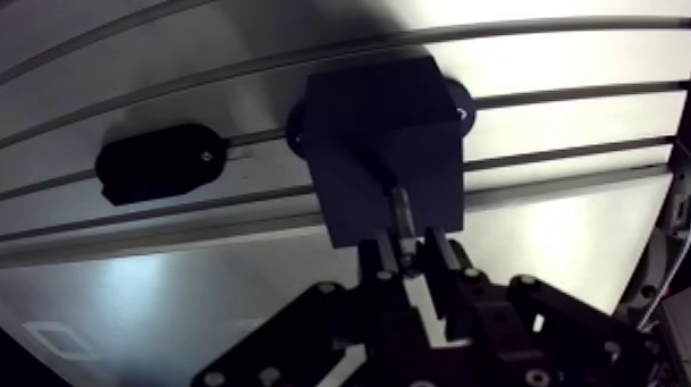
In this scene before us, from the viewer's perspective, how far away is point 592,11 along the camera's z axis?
0.708 feet

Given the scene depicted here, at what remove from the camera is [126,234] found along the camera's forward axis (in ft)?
1.114

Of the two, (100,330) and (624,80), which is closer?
(624,80)

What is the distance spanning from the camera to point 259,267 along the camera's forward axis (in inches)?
13.99

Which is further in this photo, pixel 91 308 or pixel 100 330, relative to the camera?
pixel 100 330

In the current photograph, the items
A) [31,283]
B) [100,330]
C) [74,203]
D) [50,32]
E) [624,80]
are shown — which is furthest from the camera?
[100,330]

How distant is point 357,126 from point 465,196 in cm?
14.0

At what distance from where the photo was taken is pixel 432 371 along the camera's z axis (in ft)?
0.287

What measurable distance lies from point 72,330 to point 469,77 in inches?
20.14

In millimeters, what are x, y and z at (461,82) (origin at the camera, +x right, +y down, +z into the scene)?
(71, -68, 253)

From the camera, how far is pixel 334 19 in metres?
0.227

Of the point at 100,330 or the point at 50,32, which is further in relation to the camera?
the point at 100,330

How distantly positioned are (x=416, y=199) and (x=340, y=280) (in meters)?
0.169

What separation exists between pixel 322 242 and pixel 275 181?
2.56 inches

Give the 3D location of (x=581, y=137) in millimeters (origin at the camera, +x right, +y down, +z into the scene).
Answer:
(170, -40, 278)

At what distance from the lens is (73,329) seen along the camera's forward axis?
17.21 inches

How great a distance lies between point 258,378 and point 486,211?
0.252 meters

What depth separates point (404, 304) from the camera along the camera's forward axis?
4.49 inches

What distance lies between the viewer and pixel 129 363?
49.1 centimetres

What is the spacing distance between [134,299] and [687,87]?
523mm

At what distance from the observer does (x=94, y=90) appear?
0.248 m

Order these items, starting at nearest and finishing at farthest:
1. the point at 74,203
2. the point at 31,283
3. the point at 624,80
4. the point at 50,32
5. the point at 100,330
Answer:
1. the point at 50,32
2. the point at 624,80
3. the point at 74,203
4. the point at 31,283
5. the point at 100,330

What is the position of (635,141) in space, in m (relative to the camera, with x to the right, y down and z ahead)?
(0.227, -0.042, 0.284)
